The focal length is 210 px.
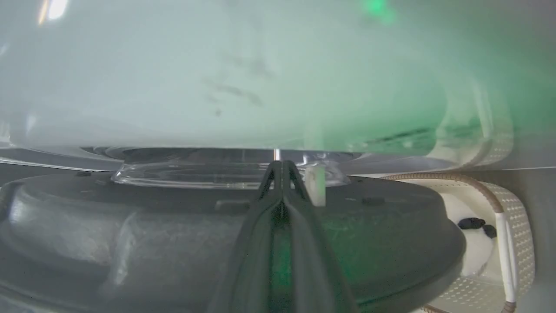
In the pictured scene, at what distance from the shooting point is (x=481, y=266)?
340mm

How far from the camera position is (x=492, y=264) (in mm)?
332

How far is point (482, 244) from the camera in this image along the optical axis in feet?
1.096
